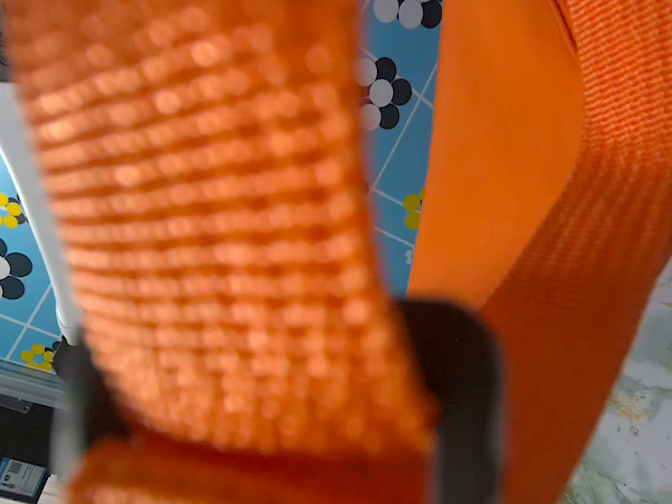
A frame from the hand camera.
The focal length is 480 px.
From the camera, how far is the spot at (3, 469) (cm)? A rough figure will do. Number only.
84

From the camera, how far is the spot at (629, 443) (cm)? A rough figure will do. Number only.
40

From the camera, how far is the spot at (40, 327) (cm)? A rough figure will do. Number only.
74

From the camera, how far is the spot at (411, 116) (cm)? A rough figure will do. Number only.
73

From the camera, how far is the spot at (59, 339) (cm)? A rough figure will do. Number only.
75

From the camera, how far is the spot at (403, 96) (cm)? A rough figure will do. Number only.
72

